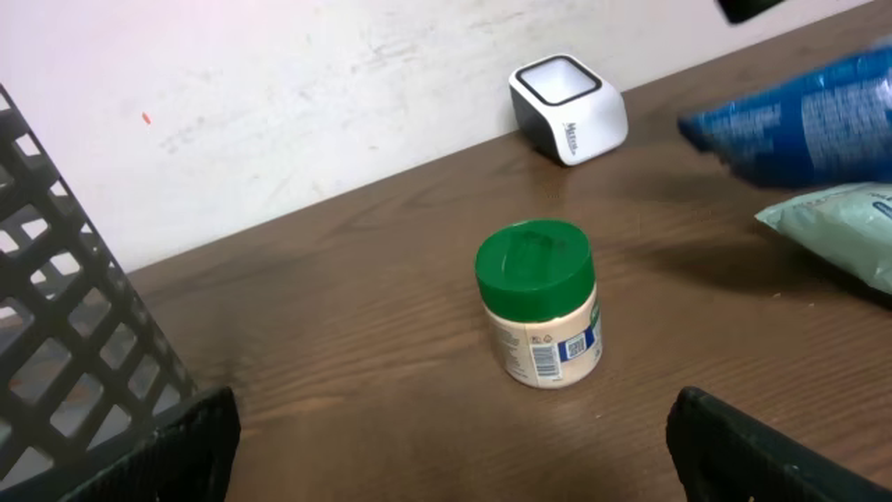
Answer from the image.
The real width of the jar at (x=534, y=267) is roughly 6.0cm.
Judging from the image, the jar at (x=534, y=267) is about 10.1cm long.
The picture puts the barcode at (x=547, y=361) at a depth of 26.1cm.
